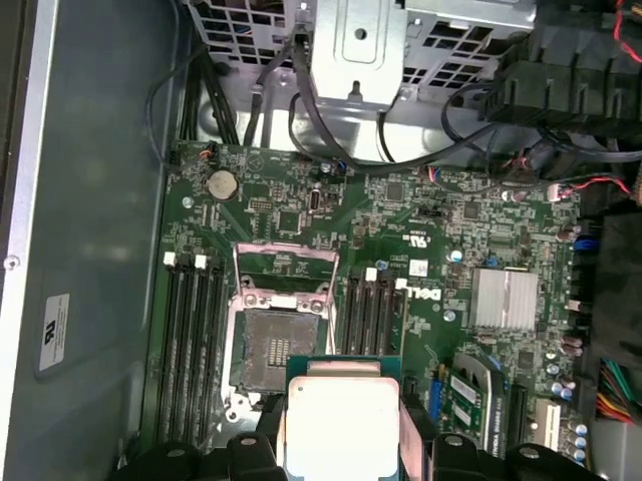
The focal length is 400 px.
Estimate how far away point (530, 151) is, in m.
0.282
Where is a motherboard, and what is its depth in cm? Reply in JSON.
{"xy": [413, 288], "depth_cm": 29.0}
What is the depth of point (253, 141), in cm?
29.9
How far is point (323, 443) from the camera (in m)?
0.150
